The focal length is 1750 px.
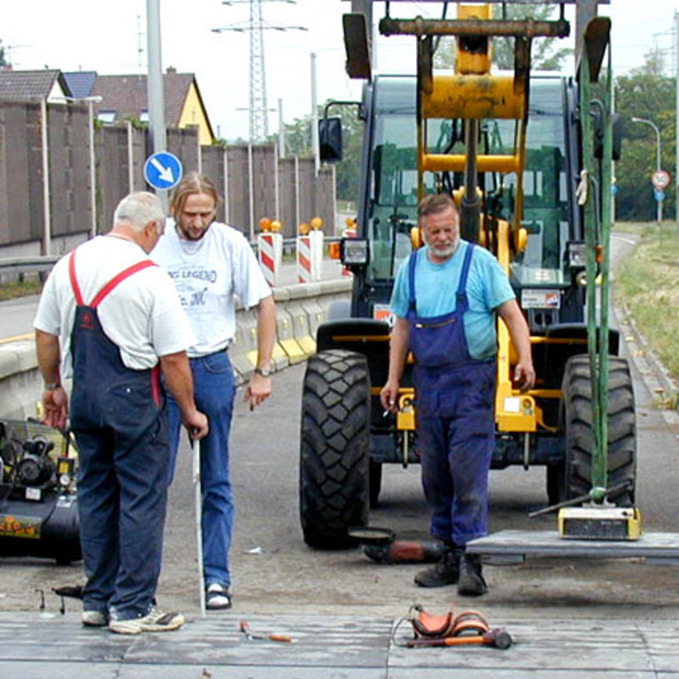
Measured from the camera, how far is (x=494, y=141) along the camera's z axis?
1068 cm

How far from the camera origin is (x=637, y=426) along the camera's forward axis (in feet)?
50.1

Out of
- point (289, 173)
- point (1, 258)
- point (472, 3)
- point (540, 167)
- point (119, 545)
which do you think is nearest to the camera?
point (119, 545)

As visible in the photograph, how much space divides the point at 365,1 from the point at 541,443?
8.52 ft

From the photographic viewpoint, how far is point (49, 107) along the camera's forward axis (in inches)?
1467

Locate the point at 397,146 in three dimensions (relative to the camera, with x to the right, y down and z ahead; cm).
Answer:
(37, -124, 1125)

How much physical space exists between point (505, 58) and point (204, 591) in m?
6.31

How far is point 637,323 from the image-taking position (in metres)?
28.1

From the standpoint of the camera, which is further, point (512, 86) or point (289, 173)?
point (289, 173)

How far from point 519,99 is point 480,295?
141cm

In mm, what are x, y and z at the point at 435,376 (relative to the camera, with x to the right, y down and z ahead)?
(451, 174, 8180)

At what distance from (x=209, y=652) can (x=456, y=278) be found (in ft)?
7.97

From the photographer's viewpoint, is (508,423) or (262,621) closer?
(262,621)

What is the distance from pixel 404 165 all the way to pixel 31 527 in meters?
3.89

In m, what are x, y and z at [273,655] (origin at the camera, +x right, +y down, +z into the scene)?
(-0.24, 1.16, 6.41)

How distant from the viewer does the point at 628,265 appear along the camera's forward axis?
50.6 metres

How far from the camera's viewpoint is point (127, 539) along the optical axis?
6.77 m

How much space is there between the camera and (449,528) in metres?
8.42

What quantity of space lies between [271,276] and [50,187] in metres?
8.55

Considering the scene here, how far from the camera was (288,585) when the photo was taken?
8.45 metres

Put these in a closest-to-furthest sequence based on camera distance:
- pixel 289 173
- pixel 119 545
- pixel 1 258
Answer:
pixel 119 545, pixel 1 258, pixel 289 173

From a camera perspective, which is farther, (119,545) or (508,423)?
(508,423)

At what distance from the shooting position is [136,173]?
42781 mm
